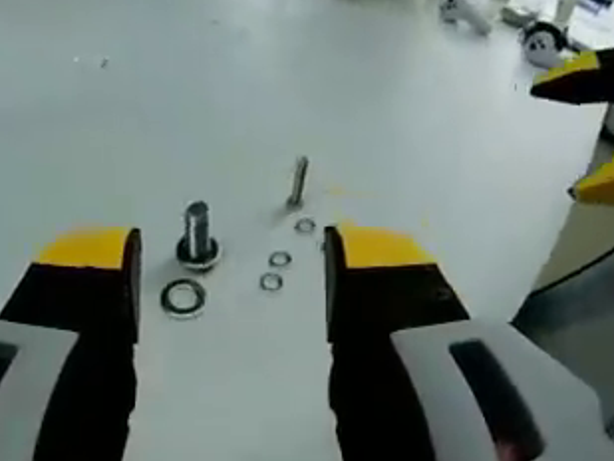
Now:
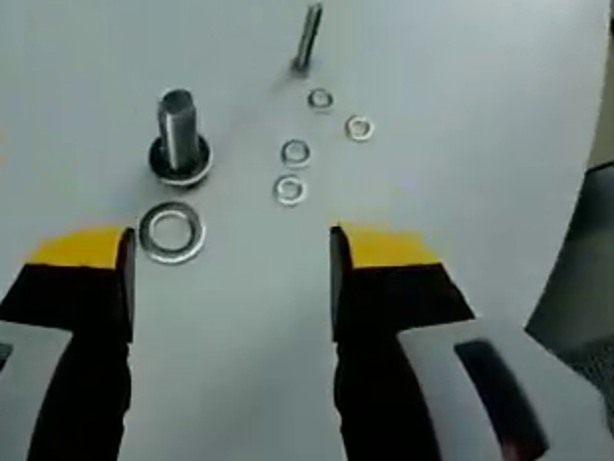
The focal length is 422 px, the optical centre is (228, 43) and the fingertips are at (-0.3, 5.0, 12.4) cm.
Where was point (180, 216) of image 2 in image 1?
[191, 288]
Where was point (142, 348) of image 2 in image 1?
[148, 367]
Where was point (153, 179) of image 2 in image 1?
[176, 264]
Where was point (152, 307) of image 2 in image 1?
[164, 353]
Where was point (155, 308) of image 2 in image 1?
[167, 354]
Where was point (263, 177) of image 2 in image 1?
[255, 272]
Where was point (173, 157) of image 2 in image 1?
[193, 249]
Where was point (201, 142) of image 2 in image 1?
[212, 241]
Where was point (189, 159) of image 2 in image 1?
[202, 252]
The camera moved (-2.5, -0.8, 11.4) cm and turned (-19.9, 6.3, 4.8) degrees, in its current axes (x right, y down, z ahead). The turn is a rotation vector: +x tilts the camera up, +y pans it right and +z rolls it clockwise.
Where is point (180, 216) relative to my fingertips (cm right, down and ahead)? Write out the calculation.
Match in image 1: (191, 288)
Lens distortion: too large to triangulate
Estimated depth ≈ 21.8 cm
Right of the camera ≈ -2.6 cm
Down from the camera ≈ 9.6 cm
Offset = (right, down, depth) - fingertips = (-2.6, 9.6, 21.8) - (-0.3, 5.0, 12.4) = (-2.3, 4.6, 9.4) cm
Would the fingertips close on that exact spot? no
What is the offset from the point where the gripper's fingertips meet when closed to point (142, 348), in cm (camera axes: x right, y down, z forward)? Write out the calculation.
Match in image 1: (148, 367)
Lens distortion: too large to triangulate
Estimated depth ≈ 16.5 cm
Right of the camera ≈ -4.3 cm
Down from the camera ≈ 15.1 cm
Offset = (right, down, depth) - fingertips = (-4.3, 15.1, 16.5) - (-0.3, 5.0, 12.4) = (-4.0, 10.1, 4.1) cm
Would the fingertips close on that exact spot? no
